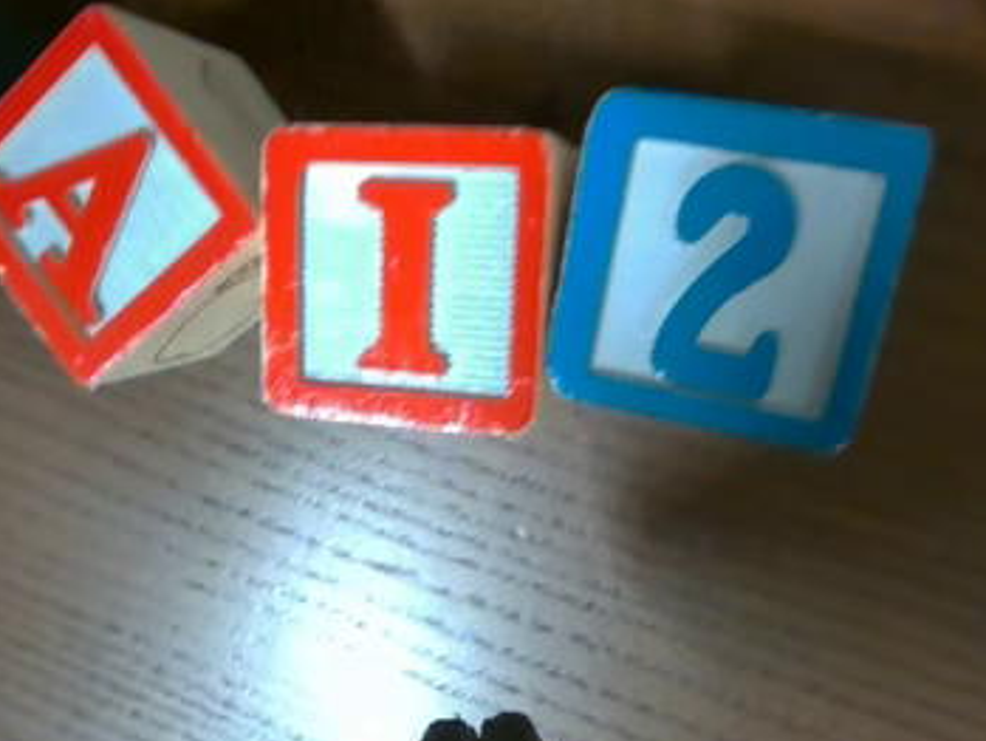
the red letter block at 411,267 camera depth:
0.091 m
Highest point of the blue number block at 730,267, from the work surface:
0.031 m
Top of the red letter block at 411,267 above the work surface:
0.031 m
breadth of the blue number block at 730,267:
0.029 m
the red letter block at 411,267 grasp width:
0.029 m
